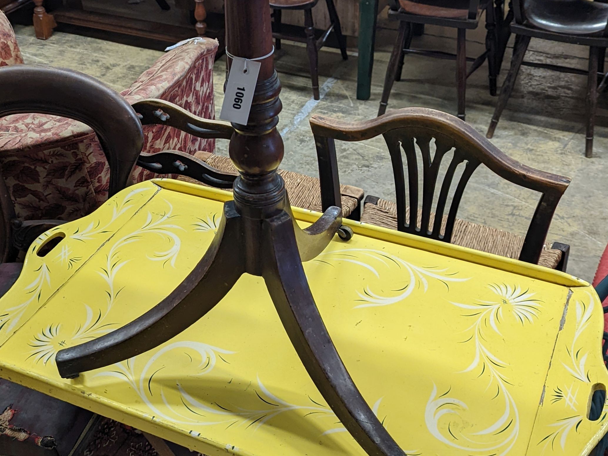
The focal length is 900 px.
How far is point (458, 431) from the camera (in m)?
1.00
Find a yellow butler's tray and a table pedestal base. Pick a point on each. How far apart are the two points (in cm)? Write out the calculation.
Yellow butler's tray: pixel (394, 339), depth ~ 110.5 cm
Table pedestal base: pixel (262, 256), depth ~ 108.2 cm
Difference across the image ~ 19.2 cm
Depth difference = 110.5 - 108.2 = 2.3 cm
Straight-line distance = sqrt(difference across the image**2 + depth difference**2) = sqrt(19.2**2 + 2.3**2) = 19.3 cm
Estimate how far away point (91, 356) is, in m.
1.08
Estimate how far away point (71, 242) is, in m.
1.30
